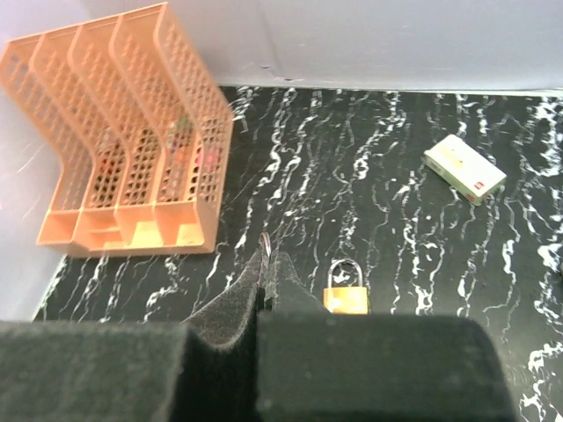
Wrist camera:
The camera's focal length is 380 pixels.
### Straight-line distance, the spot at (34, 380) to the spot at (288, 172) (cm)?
I'd say 70.5 centimeters.

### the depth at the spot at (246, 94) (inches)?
Looks like 33.6 inches.

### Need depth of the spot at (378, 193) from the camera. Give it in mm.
The depth is 656 millimeters.

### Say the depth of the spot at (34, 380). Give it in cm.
About 3.1 centimeters from the camera.

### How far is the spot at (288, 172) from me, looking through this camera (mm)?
It's roughly 729 millimeters from the lens.

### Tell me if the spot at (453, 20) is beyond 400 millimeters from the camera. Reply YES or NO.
YES.

